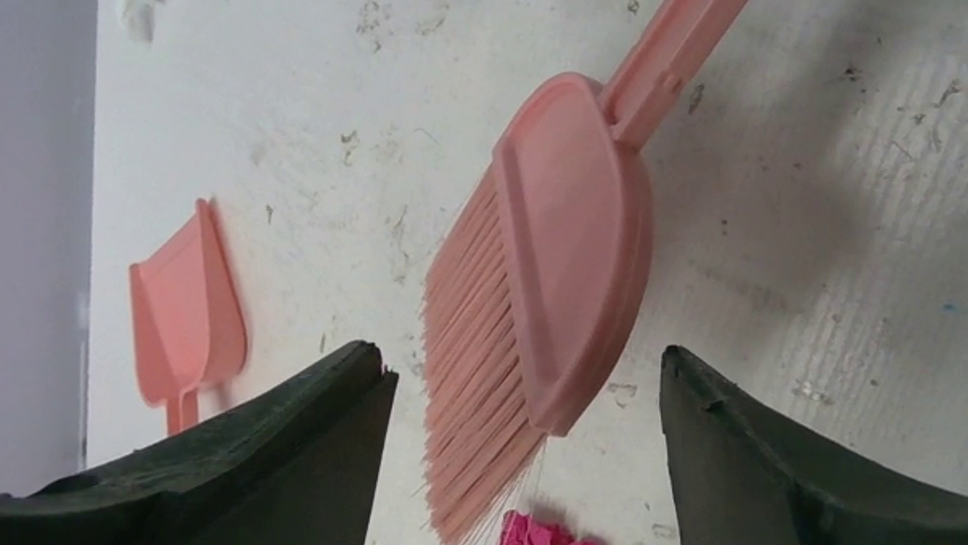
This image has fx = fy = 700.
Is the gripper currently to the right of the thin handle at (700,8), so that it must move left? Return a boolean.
false

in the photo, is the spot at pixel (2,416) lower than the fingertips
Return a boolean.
true

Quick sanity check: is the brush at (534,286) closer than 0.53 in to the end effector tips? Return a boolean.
false

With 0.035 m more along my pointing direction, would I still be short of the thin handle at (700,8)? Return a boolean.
true

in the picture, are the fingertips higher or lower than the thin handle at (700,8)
lower

